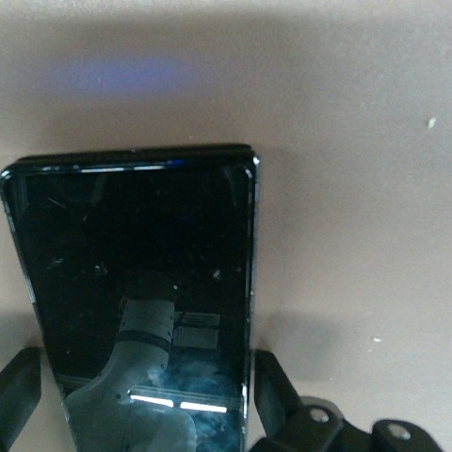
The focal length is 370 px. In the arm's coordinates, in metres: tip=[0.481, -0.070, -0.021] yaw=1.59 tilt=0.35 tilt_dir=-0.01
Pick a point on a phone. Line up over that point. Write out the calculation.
Phone: pixel (133, 239)
Where the gripper would land: (150, 360)
Error right in the picture: about -0.001 m
Error up in the picture: about 0.076 m
Picture right, in the arm's axes = (cos(yaw), sin(yaw)) = (cos(1.59), sin(1.59)) = (-0.019, 1.000)
Picture up, in the arm's axes = (-sin(yaw), cos(yaw)) = (-1.000, -0.019)
Move = error right * picture right + error up * picture up = -0.001 * (-0.019, 1.000) + 0.076 * (-1.000, -0.019) = (-0.076, -0.002) m
Target = tip + move = (0.481, -0.070) + (-0.076, -0.002) = (0.405, -0.072) m
Distance to move = sqrt((-0.076)^2 + (-0.002)^2) = 0.076 m
Already lined up (within 0.02 m)? 0.076 >= 0.02, so no
